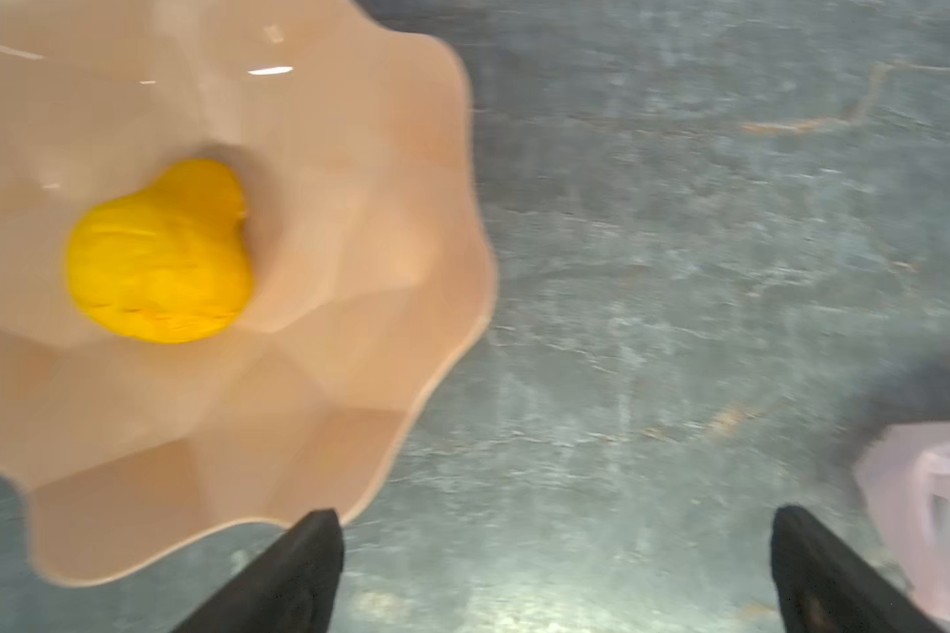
[request] Hey, is the peach wavy-edged dish at pixel [384, 374] off to the left of your fingertips?
[reply] Yes.
[request] In the wrist camera image, does the peach wavy-edged dish at pixel [384, 374] need to be moved right or left to be at the yellow pear?
[reply] Left.
[request] in the photo, does the peach wavy-edged dish at pixel [384, 374] have to go down or up to get to the yellow pear?
[reply] Up.
